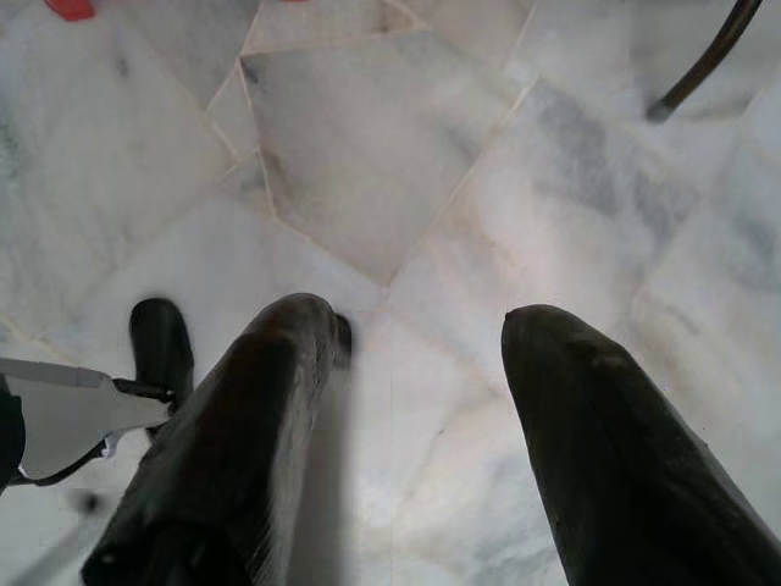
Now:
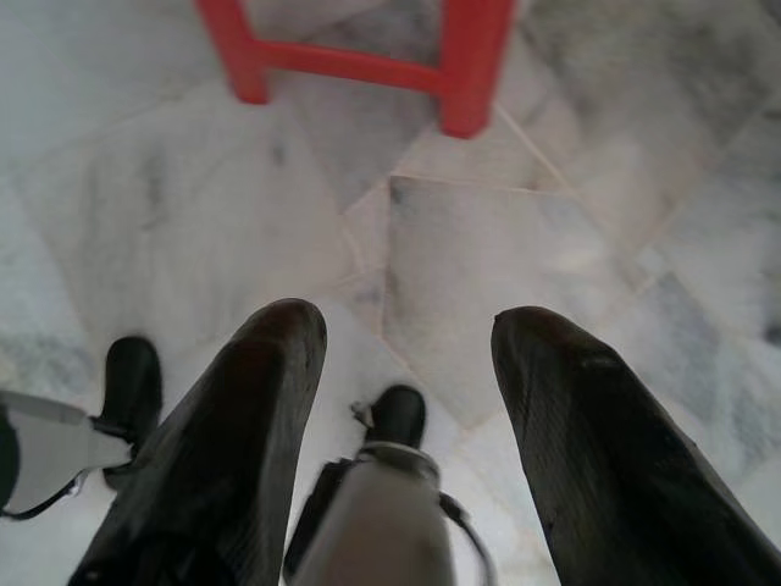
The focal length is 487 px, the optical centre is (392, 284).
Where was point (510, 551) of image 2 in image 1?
[459, 388]
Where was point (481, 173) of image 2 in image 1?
[330, 30]
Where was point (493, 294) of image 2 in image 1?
[376, 148]
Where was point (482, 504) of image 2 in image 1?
[420, 352]
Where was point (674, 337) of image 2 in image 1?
[560, 141]
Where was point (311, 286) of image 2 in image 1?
[194, 190]
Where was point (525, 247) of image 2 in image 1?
[393, 92]
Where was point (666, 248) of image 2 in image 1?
[531, 55]
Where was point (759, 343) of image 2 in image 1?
[642, 124]
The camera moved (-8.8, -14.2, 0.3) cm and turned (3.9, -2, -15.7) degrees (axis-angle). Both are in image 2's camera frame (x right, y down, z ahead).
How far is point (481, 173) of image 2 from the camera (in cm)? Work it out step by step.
Same point in image 1: (330, 30)
Lens distortion: small
With the camera's turn undone = (330, 30) rotated by (-3.9, 2, 15.7) degrees = (413, 66)
Shift in y = 66 - 173 = -107 px
Pixels from centre = 66 - 284 = -218 px
Depth = (focal length * move down - pixels from centre * move ahead) / shift = (487 * (-14.2) - (-218) * 0.3) / (-107) = (-6915.4 - (-65.4)) / (-107) = -6850 / (-107) = 64.0 cm
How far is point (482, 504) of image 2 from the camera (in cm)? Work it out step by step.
Same point in image 1: (420, 352)
Lens distortion: small
With the camera's turn undone = (420, 352) rotated by (-3.9, 2, 15.7) degrees = (413, 393)
Shift in y = 393 - 504 = -111 px
Pixels from centre = 393 - 284 = 109 px
Depth = (focal length * move down - pixels from centre * move ahead) / shift = (487 * (-14.2) - 109 * 0.3) / (-111) = (-6915.4 - 32.7) / (-111) = -6948.1 / (-111) = 62.6 cm
